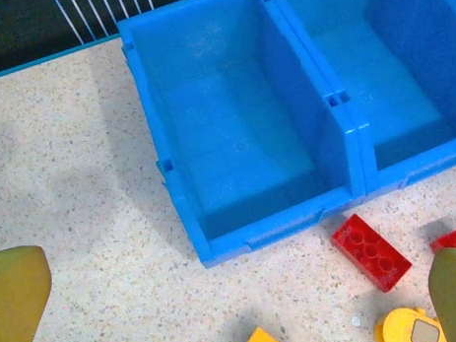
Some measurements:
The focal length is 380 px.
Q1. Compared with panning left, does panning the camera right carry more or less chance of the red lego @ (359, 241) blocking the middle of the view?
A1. more

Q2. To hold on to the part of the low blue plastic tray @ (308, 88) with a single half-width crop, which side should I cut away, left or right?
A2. left

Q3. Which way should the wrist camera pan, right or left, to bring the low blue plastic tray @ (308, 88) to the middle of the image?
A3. right

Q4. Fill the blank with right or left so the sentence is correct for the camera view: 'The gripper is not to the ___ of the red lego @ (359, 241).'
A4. right

